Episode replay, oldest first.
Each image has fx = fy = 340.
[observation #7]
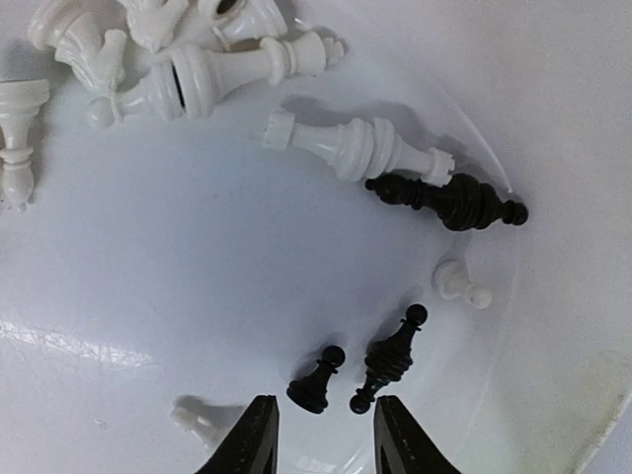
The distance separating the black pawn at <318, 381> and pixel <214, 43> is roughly 110 millimeters.
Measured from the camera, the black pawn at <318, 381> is 111 millimeters away.
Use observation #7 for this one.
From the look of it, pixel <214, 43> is 73 millimeters from the camera.
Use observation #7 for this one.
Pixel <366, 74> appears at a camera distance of 90 millimeters.
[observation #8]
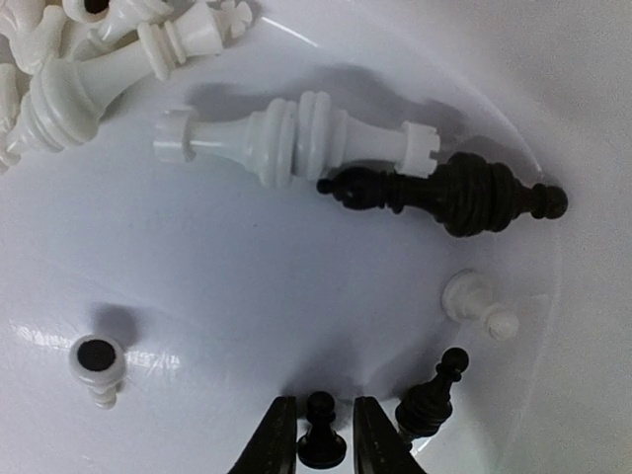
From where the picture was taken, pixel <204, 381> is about 84 millimeters away.
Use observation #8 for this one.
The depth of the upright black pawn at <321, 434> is 87 millimeters.
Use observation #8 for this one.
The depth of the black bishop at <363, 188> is 70 millimeters.
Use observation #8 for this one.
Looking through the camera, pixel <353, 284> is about 84 millimeters away.
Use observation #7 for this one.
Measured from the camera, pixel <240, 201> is 93 millimeters away.
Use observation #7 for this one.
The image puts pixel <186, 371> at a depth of 101 millimeters.
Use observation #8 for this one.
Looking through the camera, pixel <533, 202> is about 67 millimeters away.
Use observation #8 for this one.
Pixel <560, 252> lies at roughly 75 millimeters from the camera.
